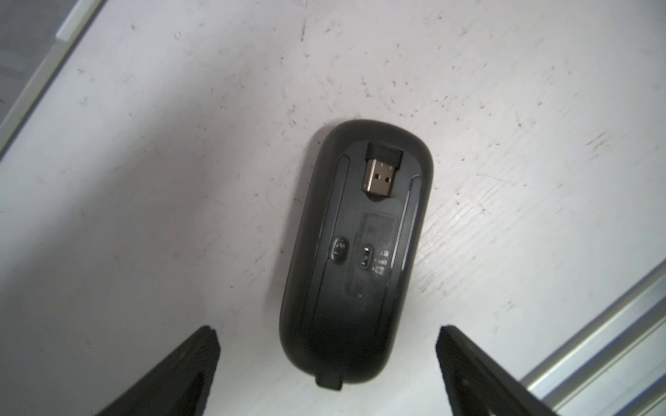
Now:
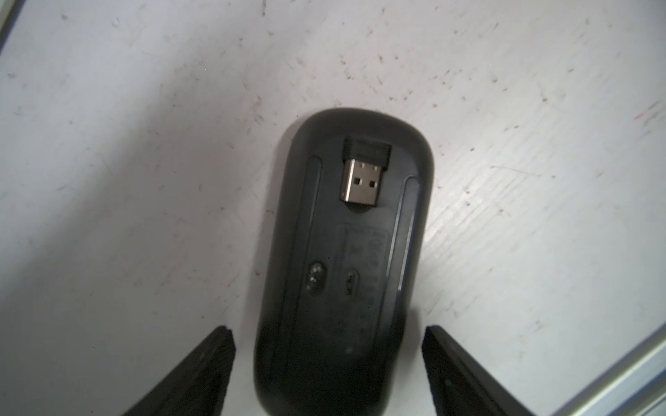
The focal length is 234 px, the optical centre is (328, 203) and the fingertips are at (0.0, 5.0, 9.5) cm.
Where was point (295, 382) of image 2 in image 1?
[318, 332]
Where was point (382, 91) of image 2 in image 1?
[394, 109]
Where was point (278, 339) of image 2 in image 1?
[307, 298]
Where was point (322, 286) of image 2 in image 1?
[344, 257]
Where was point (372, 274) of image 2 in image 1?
[383, 249]
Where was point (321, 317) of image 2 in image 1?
[342, 281]
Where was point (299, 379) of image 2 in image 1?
[321, 330]
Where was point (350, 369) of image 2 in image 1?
[362, 324]
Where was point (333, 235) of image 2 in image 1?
[355, 218]
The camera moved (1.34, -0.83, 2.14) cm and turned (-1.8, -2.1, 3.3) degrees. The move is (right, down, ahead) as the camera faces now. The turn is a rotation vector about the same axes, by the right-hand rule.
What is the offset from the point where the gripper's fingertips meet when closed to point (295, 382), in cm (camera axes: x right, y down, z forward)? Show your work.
Match in image 1: (318, 332)
Lens distortion: small
With the camera's turn undone = (318, 332) rotated by (1.8, 2.1, -3.3) degrees = (334, 323)
Shift in y = 323 − 382 = -59 px
Pixels from centre = 323 − 203 = 120 px
Depth = (focal length × move down − pixels from centre × move ahead) / shift = (234 × (-0.83) − 120 × 2.14) / (-59) = (-194.22 − 256.8) / (-59) = -451.02 / (-59) = 7.6 cm
Right of the camera ≈ -1.1 cm
Down from the camera ≈ 5.5 cm
From the fingertips = (right, down, depth) − fingertips = (-1.1, 5.5, 7.6) − (0.0, 5.0, 9.5) = (-1.1, 0.5, -1.9) cm
Is that point where the fingertips would close? yes
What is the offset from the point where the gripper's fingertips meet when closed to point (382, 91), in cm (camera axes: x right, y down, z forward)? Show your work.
Match in image 1: (394, 109)
Lens distortion: small
With the camera's turn undone = (394, 109) rotated by (1.8, 2.1, -3.3) degrees = (398, 95)
Shift in x = 398 − 382 = 16 px
Pixels from centre = 398 − 328 = 70 px
Depth = (focal length × move right − pixels from centre × move ahead) / shift = (234 × 1.34 − 70 × 2.14) / 16 = (313.56 − 149.8) / 16 = 163.76 / 16 = 10.2 cm
Right of the camera ≈ 2.4 cm
Down from the camera ≈ -4.5 cm
From the fingertips = (right, down, depth) − fingertips = (2.4, -4.5, 10.2) − (0.0, 5.0, 9.5) = (2.4, -9.5, 0.7) cm
Is that point where the fingertips would close? no
